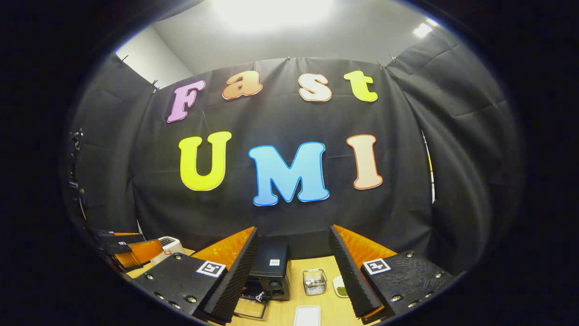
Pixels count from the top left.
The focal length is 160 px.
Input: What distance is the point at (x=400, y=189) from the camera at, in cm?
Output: ~61.2 cm
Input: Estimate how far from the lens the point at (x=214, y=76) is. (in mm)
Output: ~743 mm
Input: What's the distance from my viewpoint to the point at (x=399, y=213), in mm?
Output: ~592 mm
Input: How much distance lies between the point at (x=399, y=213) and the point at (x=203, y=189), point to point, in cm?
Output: ~99.3 cm
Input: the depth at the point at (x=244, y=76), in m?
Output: ~0.738 m
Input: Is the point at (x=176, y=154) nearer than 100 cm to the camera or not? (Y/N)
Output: Y
